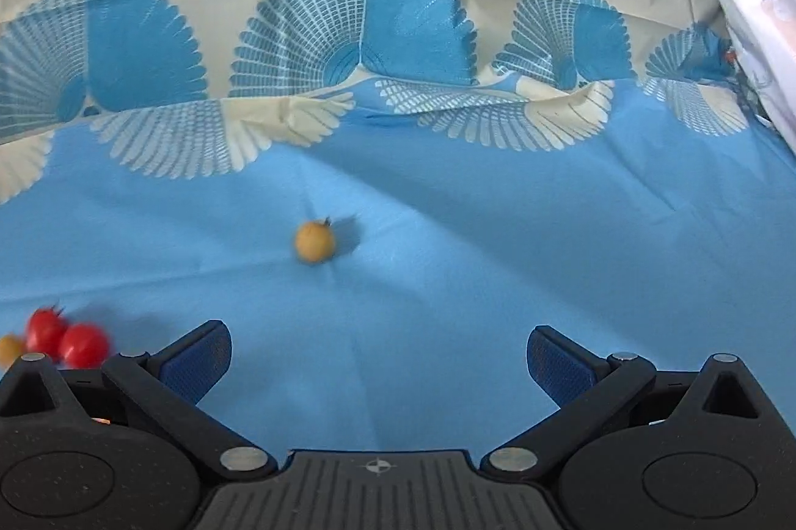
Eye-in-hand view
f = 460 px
### As a shutter curtain closes across the frame starting from the right, which is hidden last, the small yellow-brown longan at 315,243 or the tomato at 47,326?
a: the tomato
b: the small yellow-brown longan
a

### In which direction, leftward or rightward from the camera, would a sideways sweep of the tomato at 47,326 bring it into contact with the small yellow-brown longan at 315,243?
a: rightward
b: leftward
a

### Which side of the photo, bottom or top, should a crop start from so that the small yellow-brown longan at 315,243 disappears before the tomato at 47,326?
a: top
b: bottom
a

